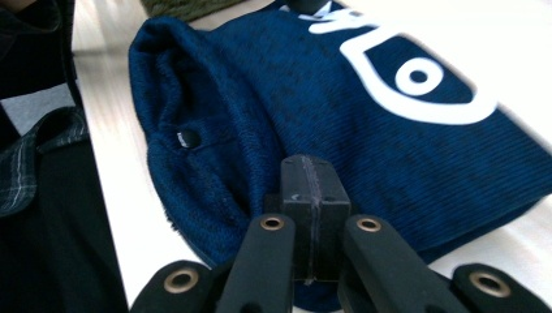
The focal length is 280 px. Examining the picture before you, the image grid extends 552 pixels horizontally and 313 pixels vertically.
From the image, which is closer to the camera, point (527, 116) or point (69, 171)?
point (527, 116)

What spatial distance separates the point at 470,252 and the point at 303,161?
0.10m

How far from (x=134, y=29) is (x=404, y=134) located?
315 mm

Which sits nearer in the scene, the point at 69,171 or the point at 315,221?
the point at 315,221

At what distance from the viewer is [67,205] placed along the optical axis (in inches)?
11.50

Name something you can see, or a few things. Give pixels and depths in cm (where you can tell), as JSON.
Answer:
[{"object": "plaid sleeve", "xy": [25, 170], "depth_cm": 30.6}, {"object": "garment", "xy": [313, 98]}]

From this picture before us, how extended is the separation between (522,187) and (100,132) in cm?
27.2

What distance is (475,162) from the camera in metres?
0.13

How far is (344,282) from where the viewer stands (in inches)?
2.83

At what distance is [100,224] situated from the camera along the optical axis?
0.28 meters

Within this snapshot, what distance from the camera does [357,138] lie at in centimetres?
13.4

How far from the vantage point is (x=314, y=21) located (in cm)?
18.3

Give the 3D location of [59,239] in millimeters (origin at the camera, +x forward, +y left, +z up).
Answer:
(273, 210, -81)

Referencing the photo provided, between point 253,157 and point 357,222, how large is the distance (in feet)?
0.17

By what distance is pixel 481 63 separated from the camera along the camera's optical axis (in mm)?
218

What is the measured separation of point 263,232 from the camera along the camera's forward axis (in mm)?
66

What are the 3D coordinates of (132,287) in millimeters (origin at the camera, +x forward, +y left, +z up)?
(153, 78, -71)

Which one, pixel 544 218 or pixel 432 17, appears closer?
pixel 544 218
